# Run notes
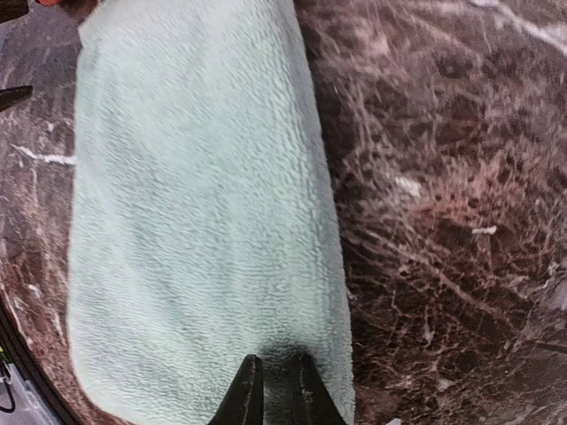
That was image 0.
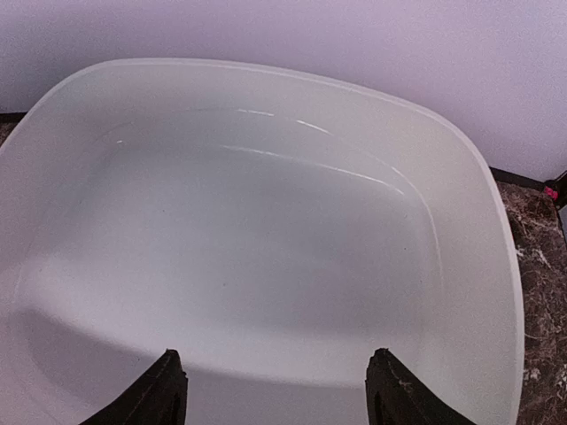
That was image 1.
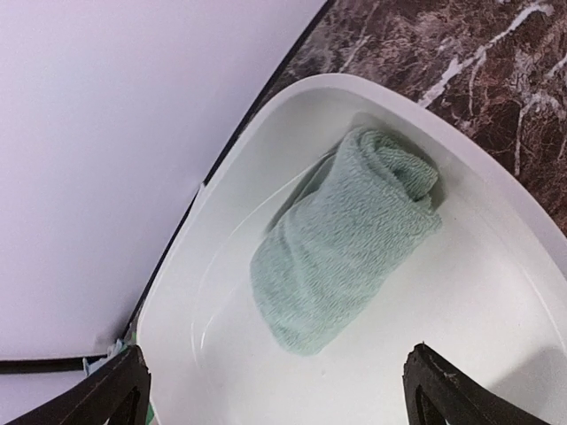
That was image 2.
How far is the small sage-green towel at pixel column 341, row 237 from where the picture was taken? ~6.1 in
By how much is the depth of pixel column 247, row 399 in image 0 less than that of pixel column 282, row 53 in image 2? 9.4 in
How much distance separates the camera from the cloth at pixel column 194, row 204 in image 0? ~4.5 in
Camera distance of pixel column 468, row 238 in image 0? ~3.3 in
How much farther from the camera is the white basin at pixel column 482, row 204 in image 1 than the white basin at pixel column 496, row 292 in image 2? 1.7 in
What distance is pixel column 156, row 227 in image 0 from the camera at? ~4.7 in
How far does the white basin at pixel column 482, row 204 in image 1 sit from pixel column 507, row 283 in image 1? ~2.4 in
